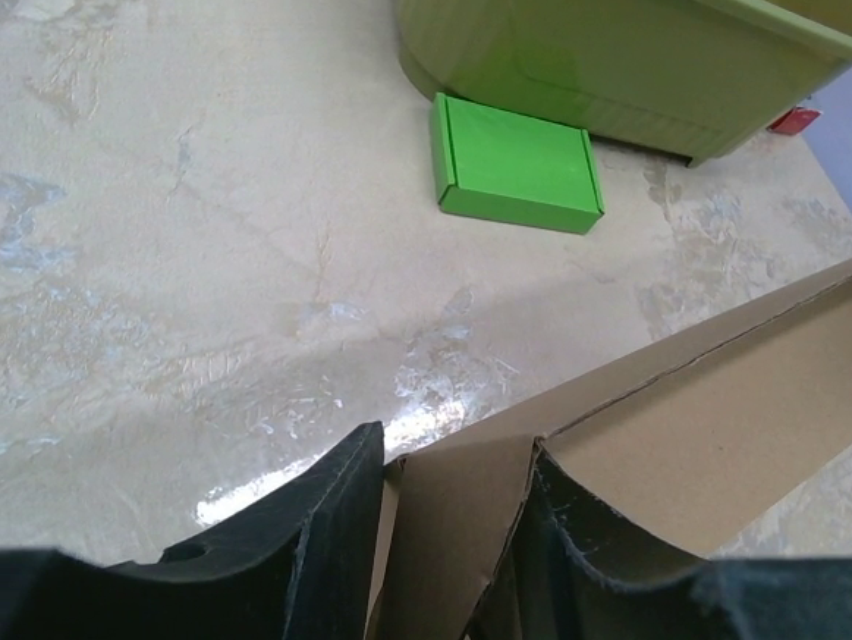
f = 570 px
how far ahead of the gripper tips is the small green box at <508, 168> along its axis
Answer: 28.7 centimeters.
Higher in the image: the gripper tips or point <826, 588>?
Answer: The gripper tips are higher in the image.
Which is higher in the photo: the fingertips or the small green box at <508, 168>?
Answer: In the photo, the small green box at <508, 168> appears higher than the fingertips.
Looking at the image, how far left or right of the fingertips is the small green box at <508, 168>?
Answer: 3.2 centimeters right, roughly.
